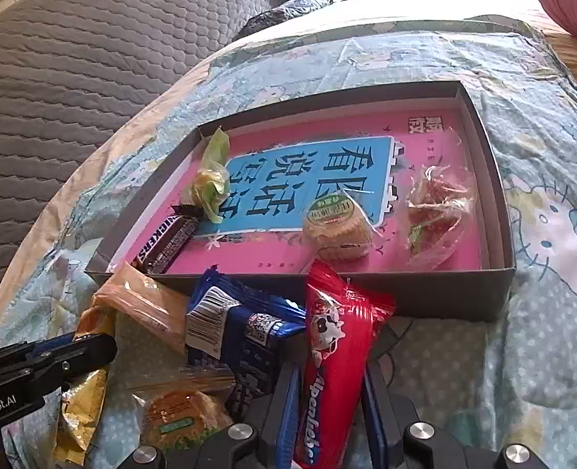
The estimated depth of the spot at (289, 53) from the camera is 0.578 metres.
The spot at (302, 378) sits 0.110 metres from the camera.
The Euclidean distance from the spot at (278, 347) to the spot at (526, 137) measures 0.255 metres.
